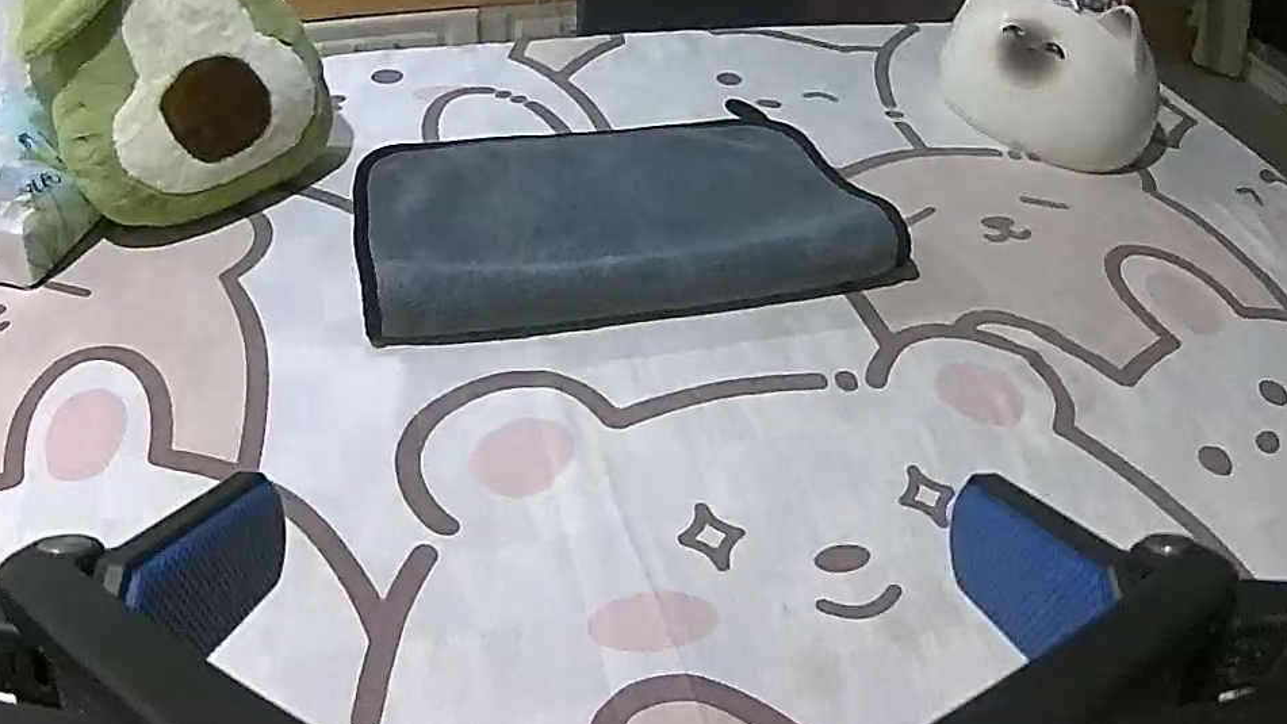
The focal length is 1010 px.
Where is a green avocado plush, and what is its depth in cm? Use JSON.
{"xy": [167, 99], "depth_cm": 54.2}
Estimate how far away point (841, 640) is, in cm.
36.9
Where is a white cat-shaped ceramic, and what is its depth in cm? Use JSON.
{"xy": [1046, 79], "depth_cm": 66.5}
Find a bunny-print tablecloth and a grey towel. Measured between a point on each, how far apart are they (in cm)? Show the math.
Bunny-print tablecloth: at (620, 451), depth ~ 45.2 cm
Grey towel: at (613, 228), depth ~ 57.5 cm
Difference across the image ~ 10.3 cm
Depth difference = 57.5 - 45.2 = 12.3 cm
Straight-line distance = sqrt(difference across the image**2 + depth difference**2) = sqrt(10.3**2 + 12.3**2) = 16.0 cm
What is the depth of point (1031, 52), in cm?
67.2
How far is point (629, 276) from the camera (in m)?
0.525
